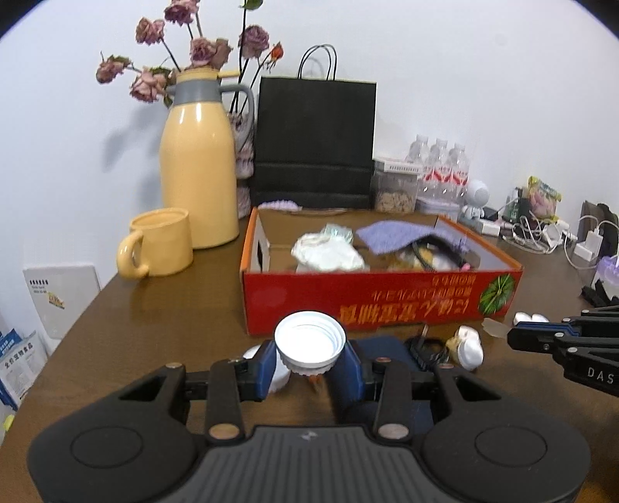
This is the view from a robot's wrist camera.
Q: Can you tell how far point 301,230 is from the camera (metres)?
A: 0.464 m
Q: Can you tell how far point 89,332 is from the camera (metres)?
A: 0.255 m
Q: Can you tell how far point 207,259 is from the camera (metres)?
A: 0.433 m
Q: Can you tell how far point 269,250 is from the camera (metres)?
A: 0.456 m
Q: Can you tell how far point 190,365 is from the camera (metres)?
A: 0.237 m
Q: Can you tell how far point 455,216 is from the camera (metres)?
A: 0.651 m
